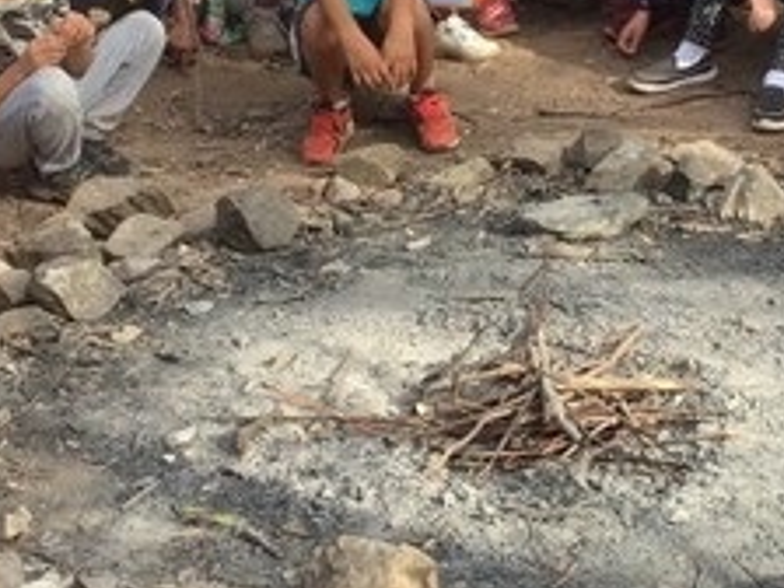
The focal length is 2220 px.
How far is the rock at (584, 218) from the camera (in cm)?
528.5
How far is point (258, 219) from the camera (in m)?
5.367
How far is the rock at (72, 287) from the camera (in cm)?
503.9
